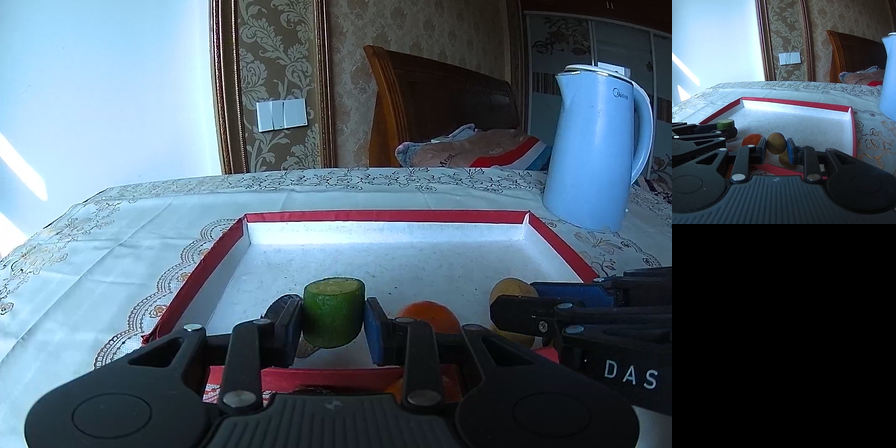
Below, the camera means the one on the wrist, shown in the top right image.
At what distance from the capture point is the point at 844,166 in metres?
0.063

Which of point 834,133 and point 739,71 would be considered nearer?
point 834,133

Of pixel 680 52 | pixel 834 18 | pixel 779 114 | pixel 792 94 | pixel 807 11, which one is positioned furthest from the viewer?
pixel 834 18

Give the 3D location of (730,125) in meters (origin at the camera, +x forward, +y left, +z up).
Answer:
(0.201, 0.090, -0.023)

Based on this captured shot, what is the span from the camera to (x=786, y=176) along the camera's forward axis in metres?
0.058

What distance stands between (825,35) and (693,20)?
3.836 feet

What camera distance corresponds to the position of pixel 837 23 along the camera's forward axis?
3.264 feet

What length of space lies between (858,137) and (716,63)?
3.242 ft

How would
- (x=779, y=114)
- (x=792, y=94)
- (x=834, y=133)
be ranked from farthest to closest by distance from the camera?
(x=792, y=94)
(x=779, y=114)
(x=834, y=133)

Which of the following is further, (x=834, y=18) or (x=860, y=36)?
(x=860, y=36)

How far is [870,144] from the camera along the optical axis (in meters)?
0.198

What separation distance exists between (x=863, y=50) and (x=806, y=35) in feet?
2.433

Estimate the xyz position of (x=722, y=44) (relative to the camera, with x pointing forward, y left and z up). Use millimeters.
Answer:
(780, 452, 506)

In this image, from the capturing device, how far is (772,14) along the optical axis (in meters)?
0.750

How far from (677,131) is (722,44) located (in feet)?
2.898

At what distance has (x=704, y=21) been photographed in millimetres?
654

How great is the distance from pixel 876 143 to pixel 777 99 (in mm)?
261

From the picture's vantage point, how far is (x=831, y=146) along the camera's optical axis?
0.212m

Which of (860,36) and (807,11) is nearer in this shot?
(807,11)

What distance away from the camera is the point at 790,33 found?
2.814 feet

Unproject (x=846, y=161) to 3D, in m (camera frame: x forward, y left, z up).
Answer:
(0.073, -0.041, -0.033)

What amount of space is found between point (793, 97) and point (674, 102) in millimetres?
1030

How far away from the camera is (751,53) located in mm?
867
